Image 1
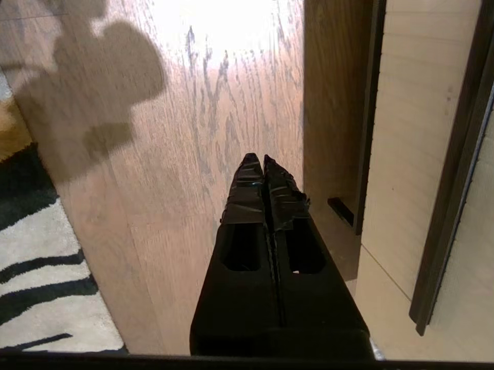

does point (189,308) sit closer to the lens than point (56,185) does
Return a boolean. false
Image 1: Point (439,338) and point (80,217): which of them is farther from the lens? point (80,217)
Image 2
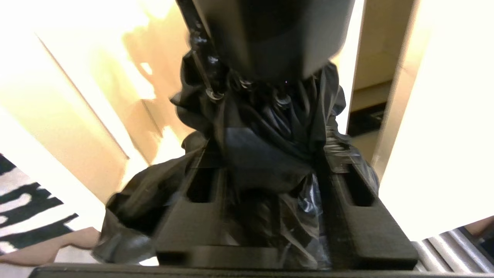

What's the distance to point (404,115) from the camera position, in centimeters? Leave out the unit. 18.3
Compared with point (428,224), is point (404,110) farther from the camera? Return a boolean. false
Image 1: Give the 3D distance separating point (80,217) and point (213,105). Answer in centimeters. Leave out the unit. 26.8
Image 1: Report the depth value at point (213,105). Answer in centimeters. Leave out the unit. 48.0
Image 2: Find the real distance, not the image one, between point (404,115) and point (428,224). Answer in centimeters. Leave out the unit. 25.7
